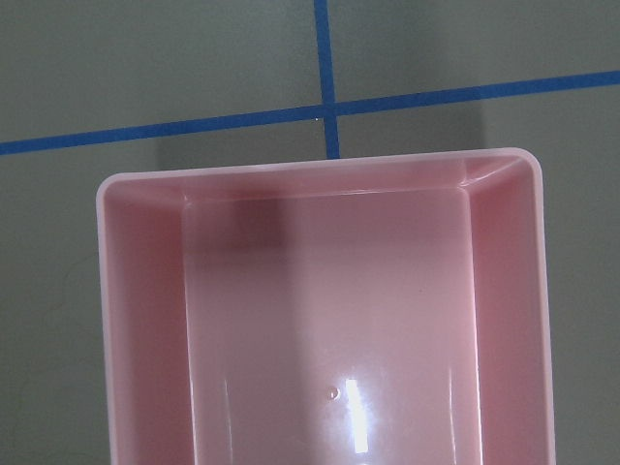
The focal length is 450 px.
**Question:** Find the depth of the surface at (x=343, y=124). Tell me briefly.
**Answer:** 13.6 in or so.

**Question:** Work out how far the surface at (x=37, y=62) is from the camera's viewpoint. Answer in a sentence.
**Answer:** It's about 14.5 in away.

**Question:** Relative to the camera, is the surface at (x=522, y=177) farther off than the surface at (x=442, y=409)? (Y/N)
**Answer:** N

